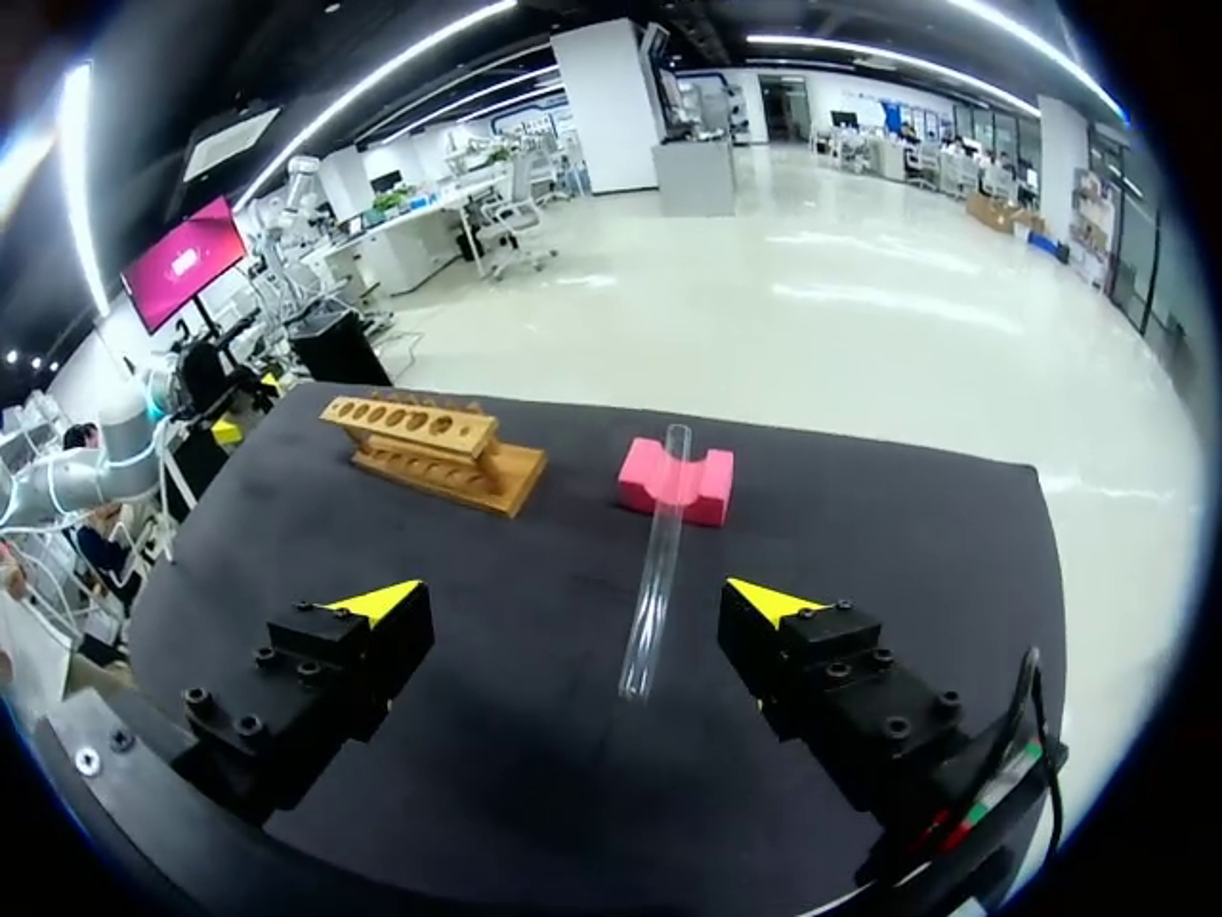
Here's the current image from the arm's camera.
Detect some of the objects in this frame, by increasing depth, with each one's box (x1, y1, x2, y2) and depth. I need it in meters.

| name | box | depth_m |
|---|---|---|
| clear glass test tube | [619, 424, 691, 701] | 0.229 |
| pink block | [619, 437, 733, 527] | 0.271 |
| wooden test tube rack | [321, 395, 546, 518] | 0.286 |
| white office chair | [479, 155, 558, 281] | 2.783 |
| white desk | [311, 176, 504, 296] | 3.218 |
| white office chair | [529, 151, 569, 208] | 4.590 |

